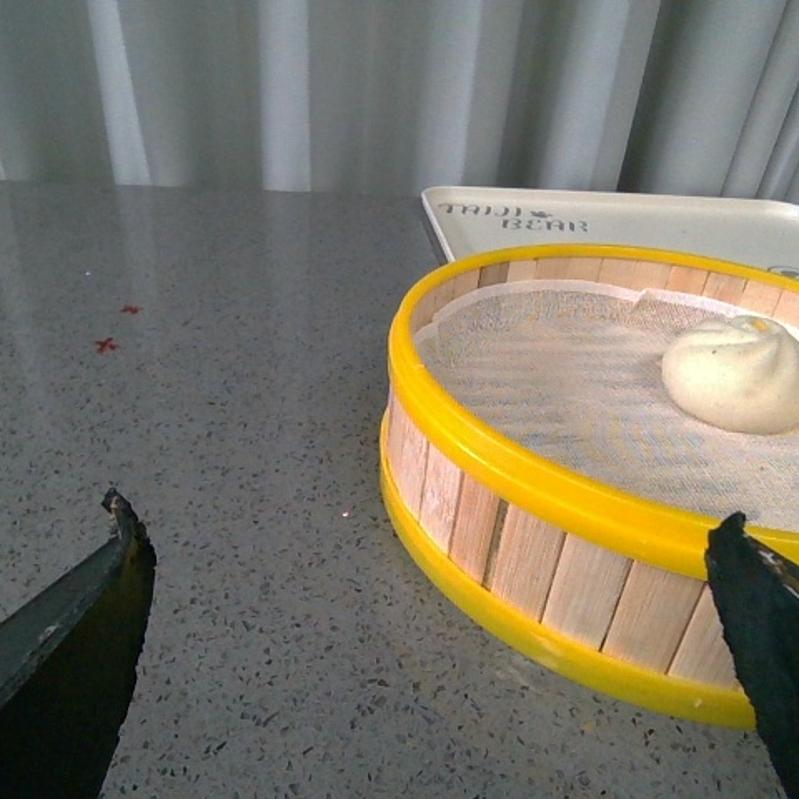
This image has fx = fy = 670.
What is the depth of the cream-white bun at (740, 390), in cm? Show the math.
Physical size ≈ 4.8 cm
Opposite edges: (740, 317), (740, 431)
Size in pixels = 431 − 317 = 114 px
Depth = focal length × physical size / size in pixels = 670 × 4.8 / 114 = 28.2 cm
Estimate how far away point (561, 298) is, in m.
0.34
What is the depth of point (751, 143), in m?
0.65
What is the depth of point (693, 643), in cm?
17.4
